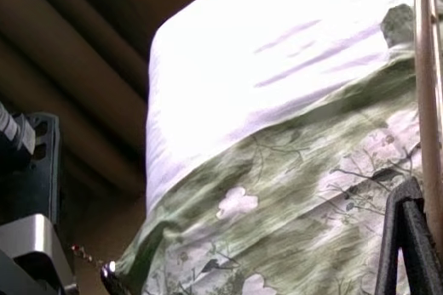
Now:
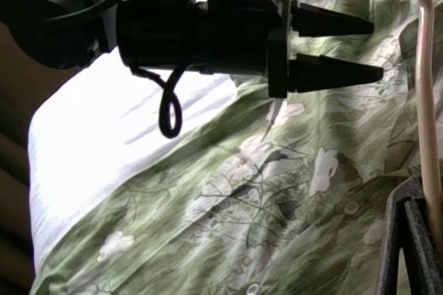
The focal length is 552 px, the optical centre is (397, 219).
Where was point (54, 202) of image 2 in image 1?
[173, 136]
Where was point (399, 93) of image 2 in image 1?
out of view
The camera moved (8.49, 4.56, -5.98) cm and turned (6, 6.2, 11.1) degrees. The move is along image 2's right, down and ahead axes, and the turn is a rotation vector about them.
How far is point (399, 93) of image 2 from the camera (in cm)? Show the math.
In image 1: out of view, so can't triangulate
Depth ≈ 52.2 cm
